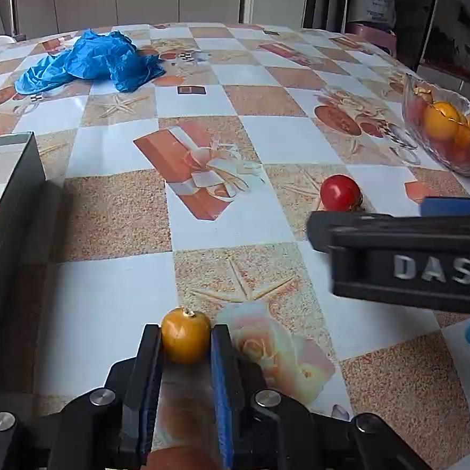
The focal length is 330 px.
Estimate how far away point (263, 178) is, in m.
0.19
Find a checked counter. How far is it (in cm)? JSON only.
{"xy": [119, 228], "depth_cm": 16.7}
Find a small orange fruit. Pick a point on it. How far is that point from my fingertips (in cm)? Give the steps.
Where the fingertips would meet: pixel (186, 337), depth: about 13.1 cm
Small orange fruit: pixel (185, 334), depth: about 11.3 cm
Ahead = object depth - fingertip depth = 11.3 - 13.1 = -1.8 cm
Right of the fingertips: about 0.0 cm
Down from the fingertips: about -0.6 cm
Distance = sqrt(ahead^2 + right^2 + down^2) = sqrt((-1.8)^2 + 0.0^2 + (-0.6)^2) = 1.9 cm
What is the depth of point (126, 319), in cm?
13.4
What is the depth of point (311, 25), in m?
1.19
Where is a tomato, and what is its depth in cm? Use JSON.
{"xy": [341, 193], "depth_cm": 16.3}
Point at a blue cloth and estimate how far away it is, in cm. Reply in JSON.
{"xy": [90, 60], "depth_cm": 27.8}
